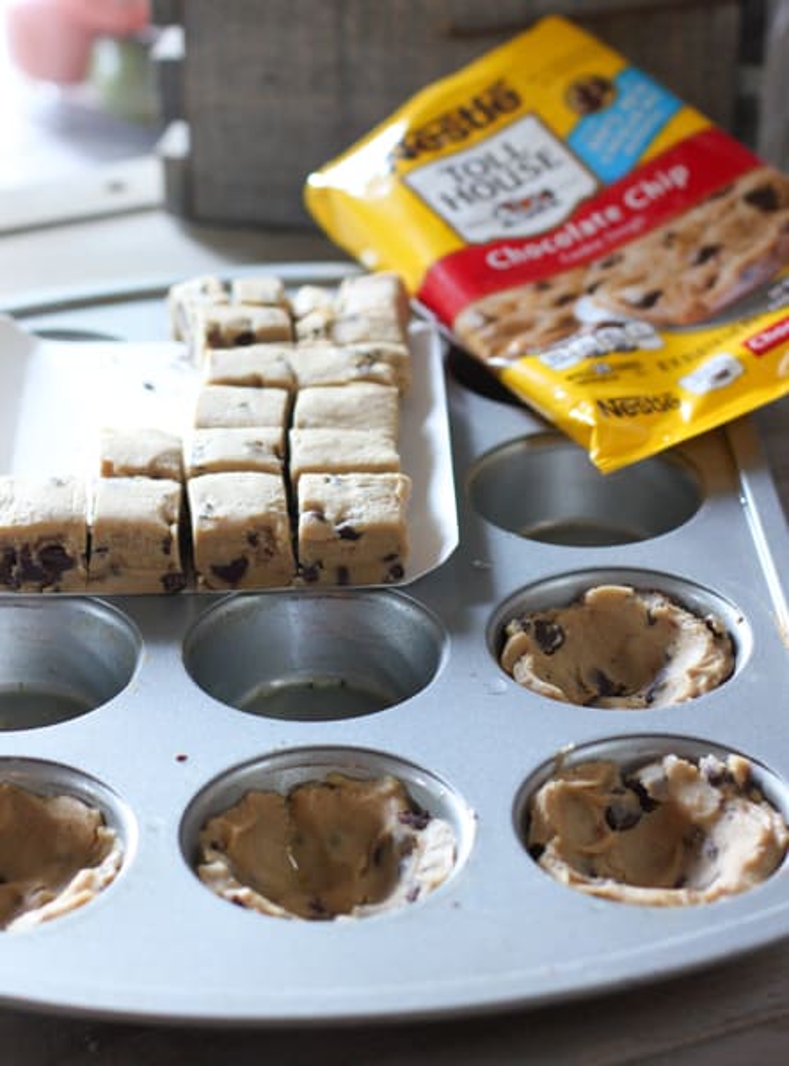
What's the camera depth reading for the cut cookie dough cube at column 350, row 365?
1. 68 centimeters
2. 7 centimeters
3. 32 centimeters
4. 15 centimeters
1. 68 centimeters
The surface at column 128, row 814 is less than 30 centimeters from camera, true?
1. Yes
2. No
2. No
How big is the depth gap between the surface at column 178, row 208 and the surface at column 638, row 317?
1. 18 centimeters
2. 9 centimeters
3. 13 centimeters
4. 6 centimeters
3. 13 centimeters
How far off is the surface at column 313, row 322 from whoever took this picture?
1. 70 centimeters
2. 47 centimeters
1. 70 centimeters
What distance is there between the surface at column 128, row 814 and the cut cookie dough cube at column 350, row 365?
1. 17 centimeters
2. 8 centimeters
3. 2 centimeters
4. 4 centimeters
1. 17 centimeters
